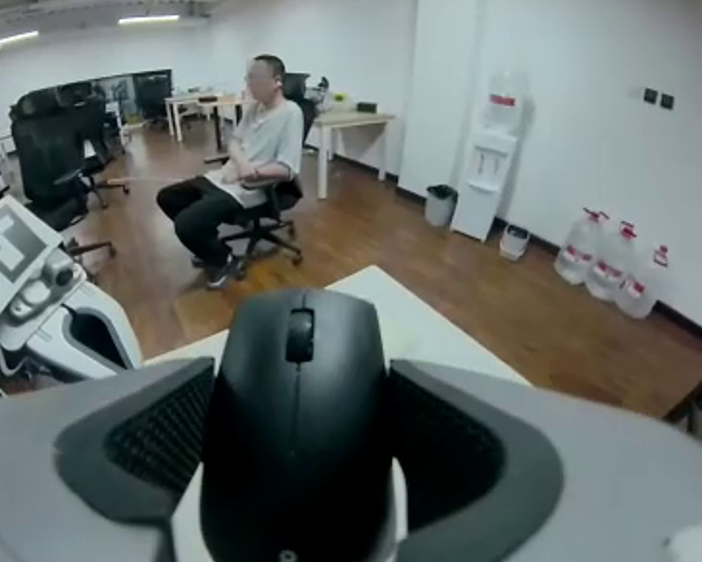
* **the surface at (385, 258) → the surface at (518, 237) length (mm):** 1009
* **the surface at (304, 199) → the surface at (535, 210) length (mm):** 2062
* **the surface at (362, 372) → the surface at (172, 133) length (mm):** 6561
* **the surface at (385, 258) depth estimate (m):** 2.10
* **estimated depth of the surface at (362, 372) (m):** 0.11
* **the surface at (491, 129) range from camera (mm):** 1897
